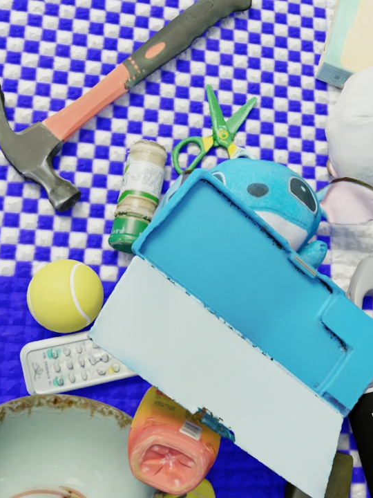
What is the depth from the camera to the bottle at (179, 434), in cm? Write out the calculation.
Edge pixels: (131, 422), (207, 472)
Actual size parallel to the image plane ≈ 7.7 cm
Apparent size = √((207 - 131)² + (472 - 422)²) = 91 px
Focal length ≈ 630 px
Depth = focal length × actual size / apparent size = 630 × 7.7 / 91 = 53.3 cm
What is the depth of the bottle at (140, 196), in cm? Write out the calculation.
Edge pixels: (151, 141), (127, 252)
Actual size parallel to the image plane ≈ 11.2 cm
Apparent size = √((151 - 127)² + (252 - 141)²) = 114 px
Depth = focal length × actual size / apparent size = 630 × 11.2 / 114 = 61.9 cm
